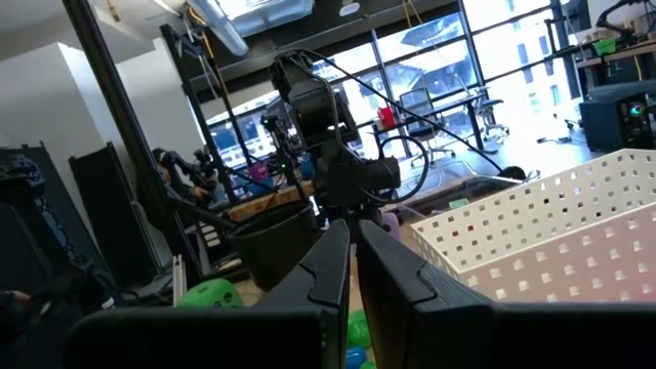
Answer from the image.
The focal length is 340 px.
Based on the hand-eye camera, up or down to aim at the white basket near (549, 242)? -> down
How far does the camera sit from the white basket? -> ~27.2 cm
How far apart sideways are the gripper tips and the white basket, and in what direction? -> 17.2 cm to the right
